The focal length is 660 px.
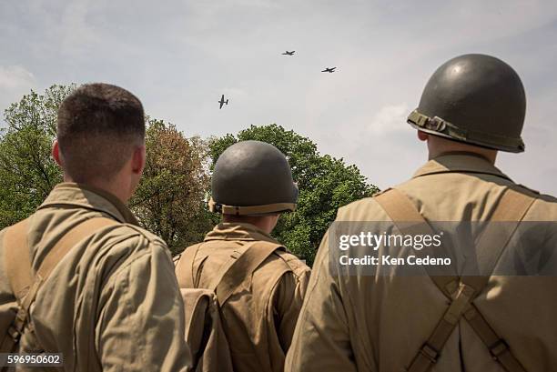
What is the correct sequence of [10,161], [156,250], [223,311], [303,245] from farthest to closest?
[303,245], [10,161], [223,311], [156,250]

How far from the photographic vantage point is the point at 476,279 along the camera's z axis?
303cm

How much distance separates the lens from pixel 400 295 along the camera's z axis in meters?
3.07

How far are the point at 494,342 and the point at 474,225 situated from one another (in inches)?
21.4

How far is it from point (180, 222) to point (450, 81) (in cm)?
3942

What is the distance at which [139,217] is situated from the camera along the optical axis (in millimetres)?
40938

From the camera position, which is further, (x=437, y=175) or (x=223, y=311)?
(x=223, y=311)

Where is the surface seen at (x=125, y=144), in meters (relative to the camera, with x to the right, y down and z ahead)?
(-0.78, -0.21, 3.33)

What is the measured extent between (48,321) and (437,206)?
1.85 meters

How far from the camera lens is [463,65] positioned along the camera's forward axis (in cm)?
360

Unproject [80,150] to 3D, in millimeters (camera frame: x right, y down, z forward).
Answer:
(-984, -176, 3271)

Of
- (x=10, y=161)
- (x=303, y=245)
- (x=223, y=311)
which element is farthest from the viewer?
(x=303, y=245)

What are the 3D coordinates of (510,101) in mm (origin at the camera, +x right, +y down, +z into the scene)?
(1244, -455, 3535)

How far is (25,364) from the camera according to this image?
286 cm

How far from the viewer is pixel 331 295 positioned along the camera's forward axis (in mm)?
3219

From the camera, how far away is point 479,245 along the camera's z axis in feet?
10.1

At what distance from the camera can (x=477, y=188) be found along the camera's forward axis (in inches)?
127

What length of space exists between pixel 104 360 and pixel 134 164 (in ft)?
3.61

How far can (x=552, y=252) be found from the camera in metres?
3.07

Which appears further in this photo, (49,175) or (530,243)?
(49,175)

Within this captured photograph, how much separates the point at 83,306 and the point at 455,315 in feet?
5.38

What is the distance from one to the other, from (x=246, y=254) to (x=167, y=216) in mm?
37716

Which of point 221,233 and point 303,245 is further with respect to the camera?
point 303,245
